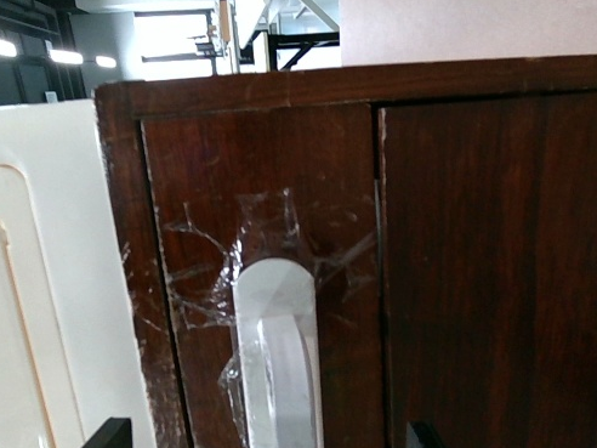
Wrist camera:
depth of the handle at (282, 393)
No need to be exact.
15 centimetres.
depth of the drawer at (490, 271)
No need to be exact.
19 centimetres.
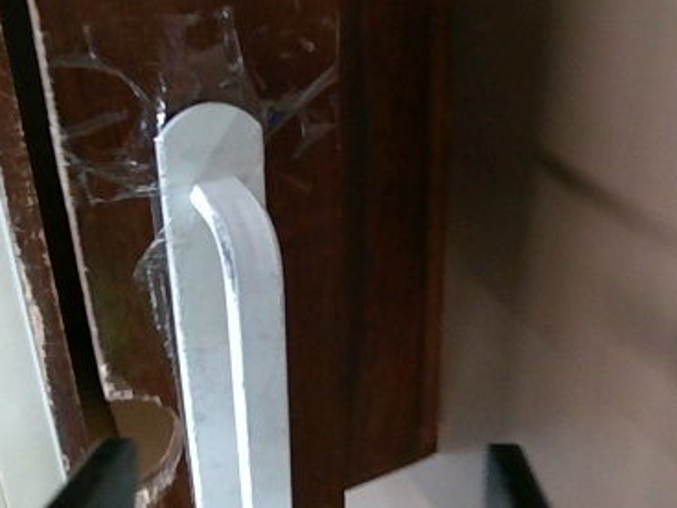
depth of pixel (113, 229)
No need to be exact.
20 centimetres.
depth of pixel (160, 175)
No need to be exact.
20 centimetres.
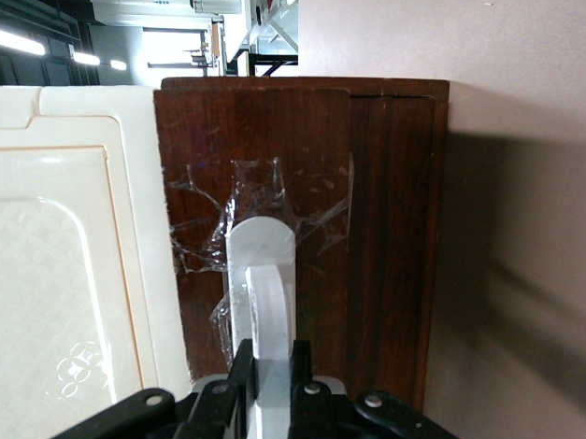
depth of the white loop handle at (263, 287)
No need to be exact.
15 centimetres.
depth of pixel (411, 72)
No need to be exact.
33 centimetres.
